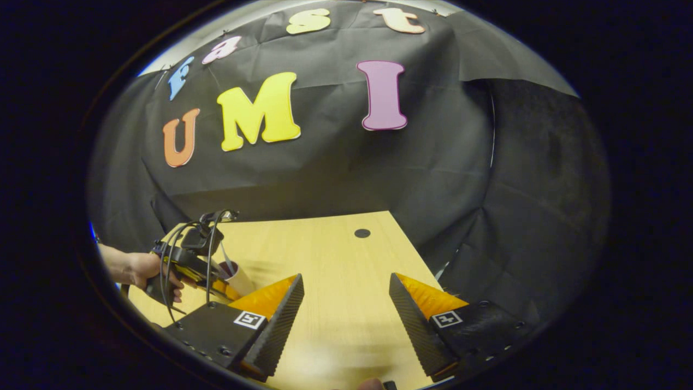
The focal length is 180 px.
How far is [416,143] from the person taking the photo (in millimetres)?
575

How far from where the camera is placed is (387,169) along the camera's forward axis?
0.630m

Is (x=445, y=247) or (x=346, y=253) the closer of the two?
(x=346, y=253)

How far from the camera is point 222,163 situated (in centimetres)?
56.8

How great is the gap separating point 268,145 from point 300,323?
2.064ft

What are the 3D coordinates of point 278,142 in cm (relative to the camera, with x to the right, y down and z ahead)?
(-24.7, -21.7, 58.2)

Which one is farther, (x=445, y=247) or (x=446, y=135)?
(x=445, y=247)

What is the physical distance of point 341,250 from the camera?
490 mm

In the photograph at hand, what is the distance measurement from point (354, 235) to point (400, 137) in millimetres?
414

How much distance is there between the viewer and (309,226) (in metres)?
0.627

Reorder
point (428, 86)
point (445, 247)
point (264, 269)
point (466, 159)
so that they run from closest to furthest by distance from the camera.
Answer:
point (264, 269)
point (428, 86)
point (466, 159)
point (445, 247)

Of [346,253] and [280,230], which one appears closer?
[346,253]

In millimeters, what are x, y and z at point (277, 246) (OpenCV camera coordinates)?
(-217, 182, 503)

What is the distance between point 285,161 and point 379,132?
354mm

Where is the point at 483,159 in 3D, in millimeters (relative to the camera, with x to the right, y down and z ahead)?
(550, -168, 538)

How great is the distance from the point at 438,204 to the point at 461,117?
0.413 meters

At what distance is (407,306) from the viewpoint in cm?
9.1

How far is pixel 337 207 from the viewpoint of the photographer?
2.330ft

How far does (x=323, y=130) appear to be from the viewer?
0.567 m

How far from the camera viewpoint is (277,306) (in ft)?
0.284

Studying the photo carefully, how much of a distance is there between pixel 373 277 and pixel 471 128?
2.243 feet

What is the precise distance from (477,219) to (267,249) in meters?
0.853

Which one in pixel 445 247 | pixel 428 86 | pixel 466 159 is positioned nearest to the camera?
pixel 428 86
